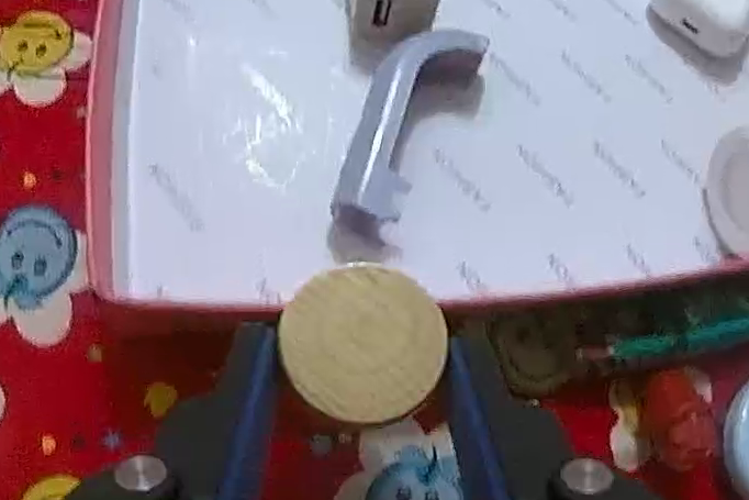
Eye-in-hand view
### Work out the camera-relative left/right, up/down and forward/back move that takes the red tray @ 120,40 to the spot where the round wooden disc @ 364,342 is. Use cm. Positive means left and up and forward. Return JSON.
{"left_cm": -6.9, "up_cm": -6.8, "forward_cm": -6.5}

### The gripper's maximum opening is 6 centimetres. Is the round wooden disc @ 364,342 too wide to go between the fingers? Return JSON.
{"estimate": false}

